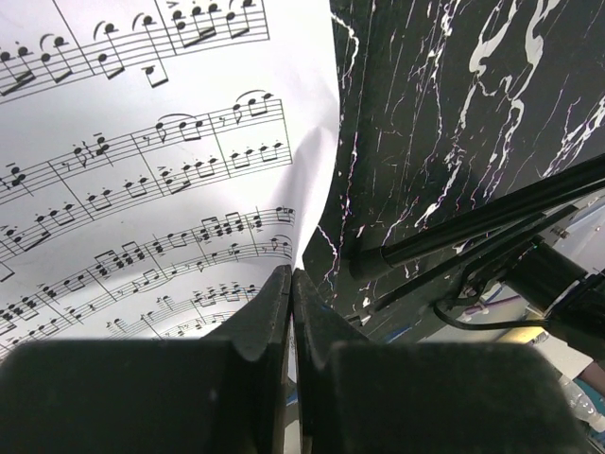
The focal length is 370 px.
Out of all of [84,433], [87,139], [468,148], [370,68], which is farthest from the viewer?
[468,148]

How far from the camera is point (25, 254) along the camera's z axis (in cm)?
11.8

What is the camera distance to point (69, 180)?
11.3 centimetres

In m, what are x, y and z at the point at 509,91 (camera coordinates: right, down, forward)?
(0.124, -0.080, 0.212)

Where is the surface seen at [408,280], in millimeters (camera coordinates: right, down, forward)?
(93, 41, 304)

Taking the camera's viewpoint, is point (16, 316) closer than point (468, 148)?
Yes

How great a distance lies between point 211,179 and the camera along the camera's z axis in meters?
0.136

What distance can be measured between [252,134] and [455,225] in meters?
0.114

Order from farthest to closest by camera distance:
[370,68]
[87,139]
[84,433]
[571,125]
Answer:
[571,125] > [370,68] > [87,139] > [84,433]

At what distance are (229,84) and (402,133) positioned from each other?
99 mm

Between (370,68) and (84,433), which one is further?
(370,68)

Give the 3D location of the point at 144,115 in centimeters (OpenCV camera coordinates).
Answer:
(-4.6, -3.5, 11.2)

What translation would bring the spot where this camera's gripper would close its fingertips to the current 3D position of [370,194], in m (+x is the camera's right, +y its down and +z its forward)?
(0.042, -0.037, 0.051)

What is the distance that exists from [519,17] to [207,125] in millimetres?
163

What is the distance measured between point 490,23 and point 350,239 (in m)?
0.126

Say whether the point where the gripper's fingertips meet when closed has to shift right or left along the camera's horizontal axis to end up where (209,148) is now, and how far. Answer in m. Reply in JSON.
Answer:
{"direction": "left", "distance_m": 0.028}

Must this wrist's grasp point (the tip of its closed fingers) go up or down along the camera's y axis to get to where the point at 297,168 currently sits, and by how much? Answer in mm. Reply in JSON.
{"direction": "up", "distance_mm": 43}

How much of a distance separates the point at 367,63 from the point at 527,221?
329 millimetres

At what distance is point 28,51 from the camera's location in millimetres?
90

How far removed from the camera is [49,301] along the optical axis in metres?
0.132

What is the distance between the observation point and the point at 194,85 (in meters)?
0.112

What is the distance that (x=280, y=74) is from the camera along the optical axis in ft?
0.407

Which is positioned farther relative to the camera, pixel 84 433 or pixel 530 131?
pixel 530 131

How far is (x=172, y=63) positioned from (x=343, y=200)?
10.9 cm

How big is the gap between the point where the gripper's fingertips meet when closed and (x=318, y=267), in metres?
0.069

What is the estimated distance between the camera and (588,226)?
0.559 metres

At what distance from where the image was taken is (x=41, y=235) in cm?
11.8
